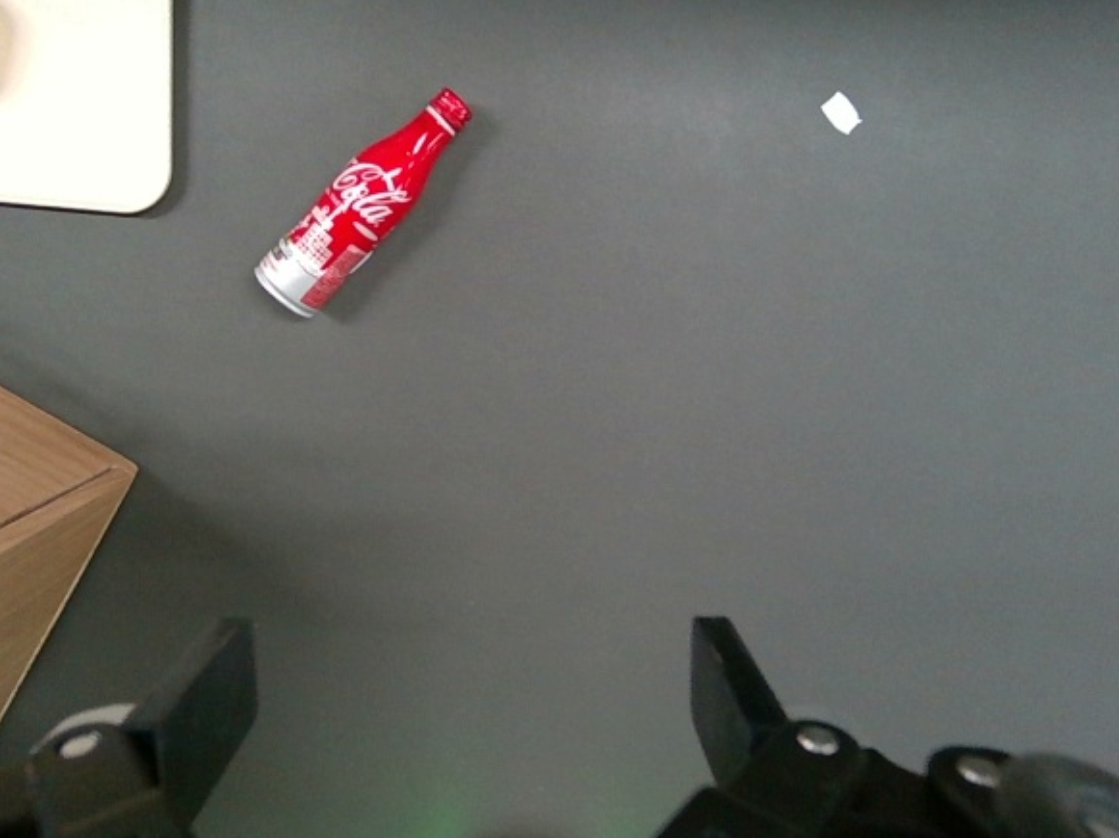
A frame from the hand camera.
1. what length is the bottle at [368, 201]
186 mm
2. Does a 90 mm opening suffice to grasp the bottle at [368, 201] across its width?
yes
